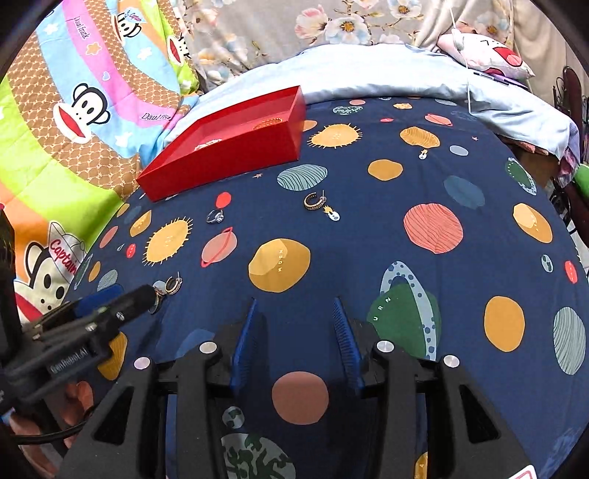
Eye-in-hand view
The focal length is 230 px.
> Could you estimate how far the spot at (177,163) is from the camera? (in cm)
approximately 24.6 cm
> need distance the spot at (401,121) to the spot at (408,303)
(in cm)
approximately 27.3 cm
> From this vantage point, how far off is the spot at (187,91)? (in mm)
approximately 779 mm
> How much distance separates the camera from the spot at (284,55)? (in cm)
approximately 86.4 cm
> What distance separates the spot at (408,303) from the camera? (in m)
approximately 0.114 m
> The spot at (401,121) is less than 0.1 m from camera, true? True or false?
false
